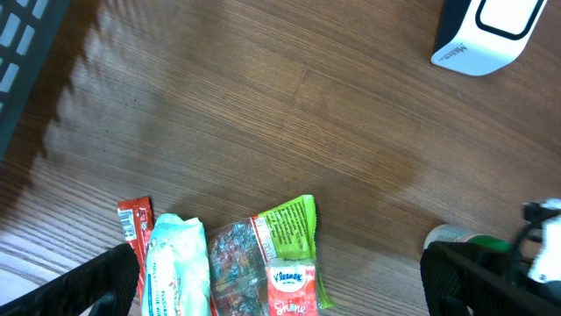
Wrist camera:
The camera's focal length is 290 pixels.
What is the full left/right, up/down, forward/back move of the jaws toward the white barcode scanner, in cm? Digits only. Count right and down and forward as positive.
Answer:
(23, -6, 28)
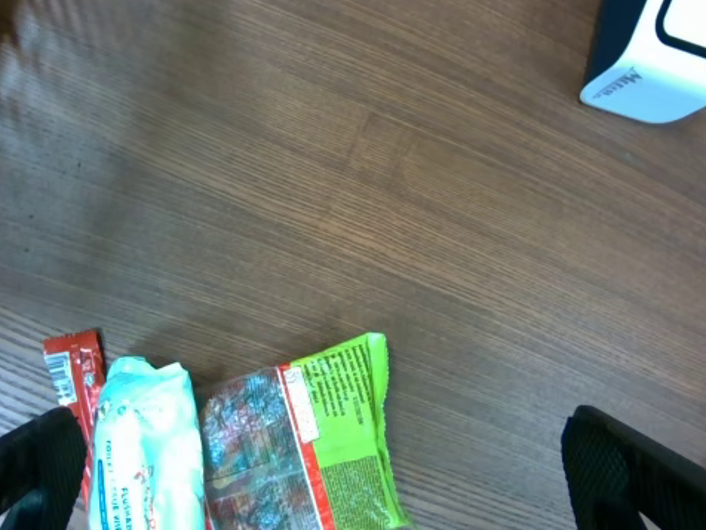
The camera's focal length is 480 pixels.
What is the full left/right, up/down, forward/back move of the jaws toward the white barcode scanner, in cm? Digits only. Count right and down and forward as positive.
Answer:
(24, -7, 28)
